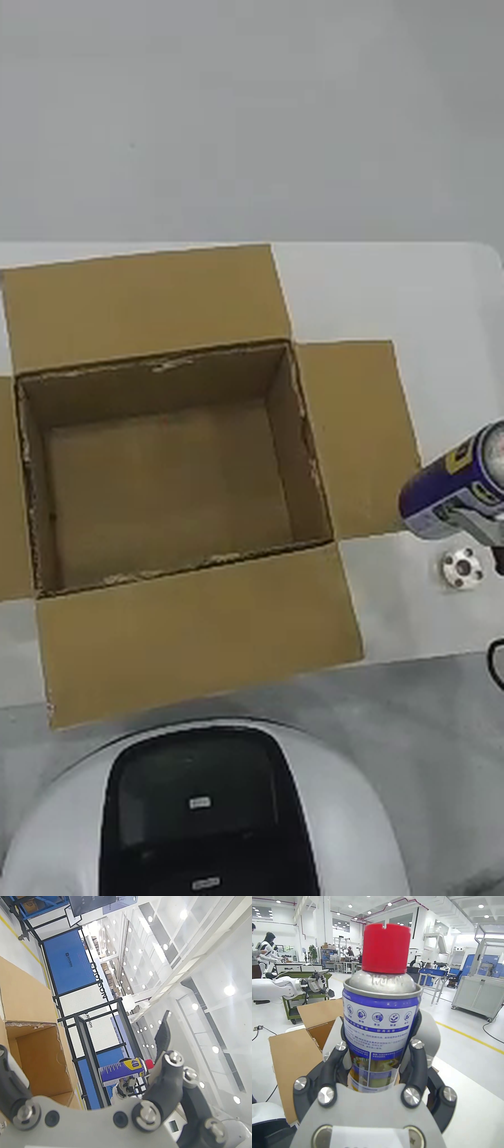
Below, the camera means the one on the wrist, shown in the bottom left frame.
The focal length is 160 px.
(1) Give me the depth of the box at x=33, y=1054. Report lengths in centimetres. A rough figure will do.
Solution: Around 50 cm.
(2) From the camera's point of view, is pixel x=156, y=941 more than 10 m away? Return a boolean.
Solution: False
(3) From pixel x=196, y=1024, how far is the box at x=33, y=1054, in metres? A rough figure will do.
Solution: Around 5.89 m.
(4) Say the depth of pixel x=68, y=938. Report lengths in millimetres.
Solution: Around 3483 mm.
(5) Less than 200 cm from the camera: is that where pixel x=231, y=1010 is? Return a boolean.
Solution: False
